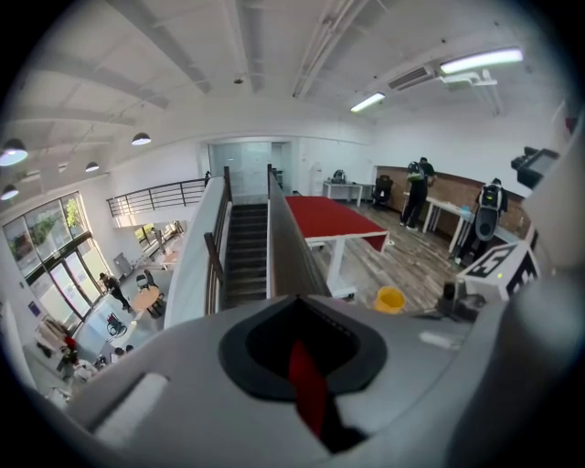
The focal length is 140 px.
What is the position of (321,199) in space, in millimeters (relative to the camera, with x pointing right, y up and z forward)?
(306, 310, 1442)

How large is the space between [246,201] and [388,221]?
401.8 cm

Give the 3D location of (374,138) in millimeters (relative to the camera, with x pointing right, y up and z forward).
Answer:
(2639, 2921, 3595)

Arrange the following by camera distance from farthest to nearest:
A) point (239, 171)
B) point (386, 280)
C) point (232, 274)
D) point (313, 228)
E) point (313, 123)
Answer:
point (239, 171)
point (313, 123)
point (232, 274)
point (386, 280)
point (313, 228)

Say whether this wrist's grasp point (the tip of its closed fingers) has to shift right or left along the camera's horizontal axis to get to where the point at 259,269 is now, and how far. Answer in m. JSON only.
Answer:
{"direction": "left", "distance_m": 0.743}

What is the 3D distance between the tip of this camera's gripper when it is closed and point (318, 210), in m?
1.016

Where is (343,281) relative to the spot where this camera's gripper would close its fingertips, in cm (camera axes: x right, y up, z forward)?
(47.6, -46.2, 111.7)

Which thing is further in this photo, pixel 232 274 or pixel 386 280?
pixel 232 274

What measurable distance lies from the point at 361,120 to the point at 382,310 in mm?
4963

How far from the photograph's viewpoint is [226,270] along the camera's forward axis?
272.6cm

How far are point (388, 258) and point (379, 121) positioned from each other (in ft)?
14.038

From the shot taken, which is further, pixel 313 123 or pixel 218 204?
pixel 313 123

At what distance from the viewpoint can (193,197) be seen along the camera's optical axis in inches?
136.16

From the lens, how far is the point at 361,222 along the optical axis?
838 millimetres

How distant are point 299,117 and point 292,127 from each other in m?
0.353

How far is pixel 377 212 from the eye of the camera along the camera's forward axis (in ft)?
10.640

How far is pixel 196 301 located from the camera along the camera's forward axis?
5.431ft

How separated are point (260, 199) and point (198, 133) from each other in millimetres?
2700

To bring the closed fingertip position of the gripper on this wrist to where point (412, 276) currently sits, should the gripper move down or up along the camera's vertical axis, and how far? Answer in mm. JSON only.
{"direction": "down", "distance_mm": 474}

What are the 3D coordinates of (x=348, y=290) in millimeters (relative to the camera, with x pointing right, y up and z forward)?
(469, -519, 1049)

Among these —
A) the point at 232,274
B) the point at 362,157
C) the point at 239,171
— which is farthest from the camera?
the point at 239,171

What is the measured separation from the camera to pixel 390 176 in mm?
3326

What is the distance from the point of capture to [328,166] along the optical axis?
3.862 m

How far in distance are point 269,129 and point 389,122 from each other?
340.7 cm

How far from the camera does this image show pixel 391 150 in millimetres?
3039

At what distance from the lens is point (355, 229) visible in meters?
0.747

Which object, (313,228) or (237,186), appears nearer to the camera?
(313,228)
